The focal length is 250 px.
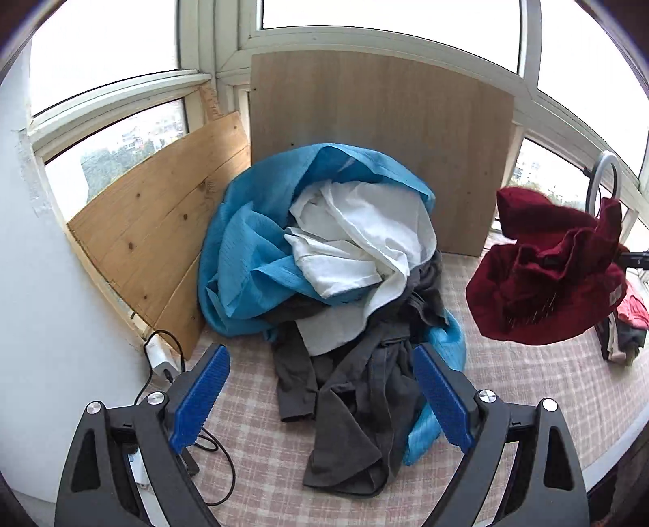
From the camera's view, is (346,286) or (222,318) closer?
(346,286)

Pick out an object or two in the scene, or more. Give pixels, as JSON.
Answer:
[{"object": "checked mat", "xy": [527, 385]}]

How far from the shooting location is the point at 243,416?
0.287 meters

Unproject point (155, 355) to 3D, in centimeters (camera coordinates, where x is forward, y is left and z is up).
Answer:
(29.0, 24.2, -12.0)

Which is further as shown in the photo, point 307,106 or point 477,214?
point 477,214

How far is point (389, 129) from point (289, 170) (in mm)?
206

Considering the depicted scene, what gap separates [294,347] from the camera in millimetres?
346

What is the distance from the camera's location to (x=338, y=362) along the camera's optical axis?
12.94 inches

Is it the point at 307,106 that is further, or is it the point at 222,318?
the point at 307,106

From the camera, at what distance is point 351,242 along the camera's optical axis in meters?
0.333

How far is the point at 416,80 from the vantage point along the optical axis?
1.103ft

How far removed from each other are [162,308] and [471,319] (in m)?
0.520

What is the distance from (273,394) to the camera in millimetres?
312

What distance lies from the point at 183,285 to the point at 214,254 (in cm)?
7.5

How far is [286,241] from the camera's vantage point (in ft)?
1.250

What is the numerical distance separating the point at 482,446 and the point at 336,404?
231mm

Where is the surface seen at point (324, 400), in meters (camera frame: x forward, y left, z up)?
(0.259, -0.004, -0.146)

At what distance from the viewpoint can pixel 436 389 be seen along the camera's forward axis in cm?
8.2
